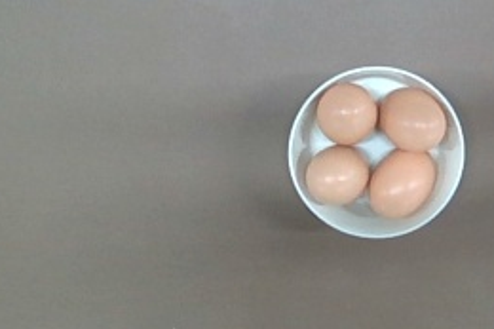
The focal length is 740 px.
Could the robot's hand more easily wrap fully around the topmost egg near (346, 113) than around the white bowl near (360, 221)?
Answer: yes
If a claw at its widest opening fit the white bowl near (360, 221) with no room to spare, could it pick up the topmost egg near (346, 113)?
Answer: yes
